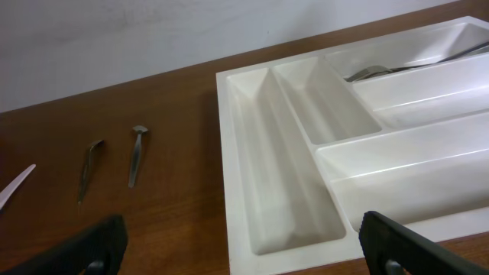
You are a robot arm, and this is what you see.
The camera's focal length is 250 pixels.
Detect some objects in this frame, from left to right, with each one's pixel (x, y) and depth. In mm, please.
- white plastic utensil: [6, 193]; 366 mm
- white cutlery tray: [308, 150]; 272 mm

